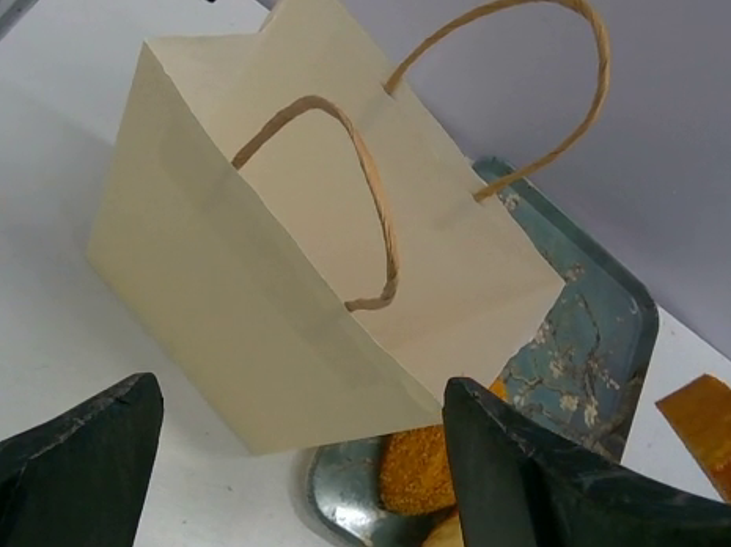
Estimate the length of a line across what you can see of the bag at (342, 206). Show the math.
True span ≈ 23.4 cm
Edges: (115, 155), (536, 250)
Span in the image = √((536 - 115)² + (250 - 155)²) = 432 px
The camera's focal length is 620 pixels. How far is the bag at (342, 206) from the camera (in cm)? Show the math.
Depth = focal length · true span / span in the image = 620 · 23.4 / 432 = 33.6 cm
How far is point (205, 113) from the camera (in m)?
0.277
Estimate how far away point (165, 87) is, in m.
0.269
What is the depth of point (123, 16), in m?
0.556
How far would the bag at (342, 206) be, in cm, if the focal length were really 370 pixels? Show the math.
Depth = focal length · true span / span in the image = 370 · 23.4 / 432 = 20.0 cm
